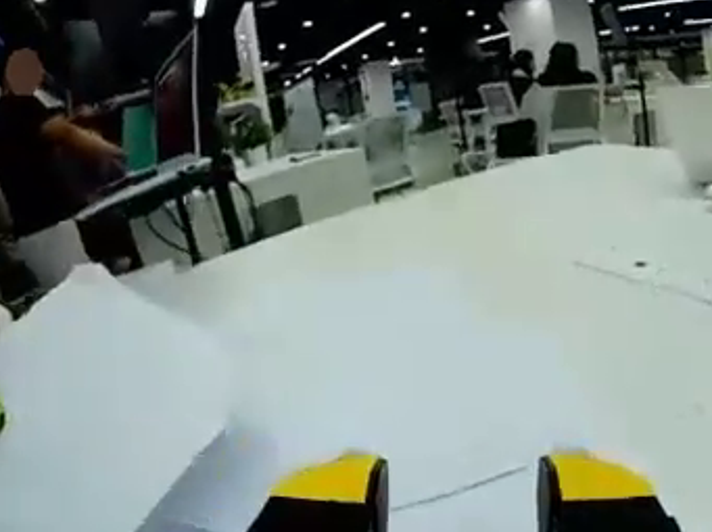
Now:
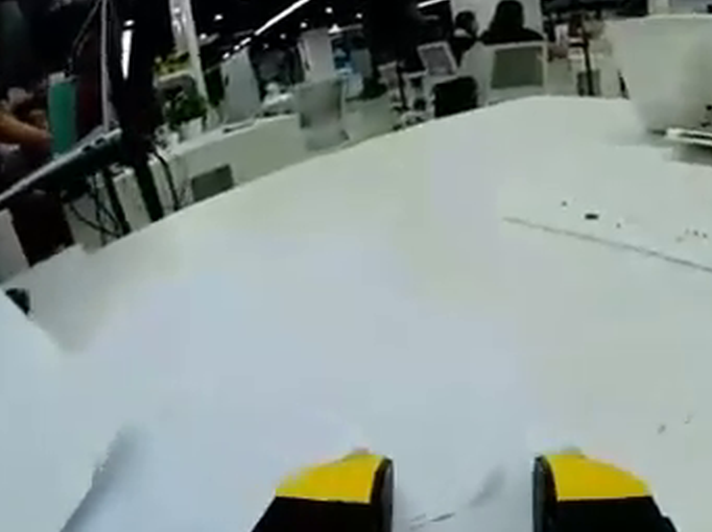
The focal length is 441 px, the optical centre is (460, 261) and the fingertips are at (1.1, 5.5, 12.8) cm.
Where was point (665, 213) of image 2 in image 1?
[700, 261]
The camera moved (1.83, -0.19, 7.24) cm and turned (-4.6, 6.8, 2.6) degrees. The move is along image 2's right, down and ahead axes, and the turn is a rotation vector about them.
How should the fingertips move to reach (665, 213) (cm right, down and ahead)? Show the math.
In image 1: (700, 261)
Lens distortion: too large to triangulate
Depth ≈ 27.5 cm
Right of the camera ≈ 13.9 cm
Down from the camera ≈ -3.2 cm
Offset = (right, down, depth) − fingertips = (13.9, -3.2, 27.5) − (1.1, 5.5, 12.8) = (12.8, -8.7, 14.7) cm
Is that point where the fingertips would close? no
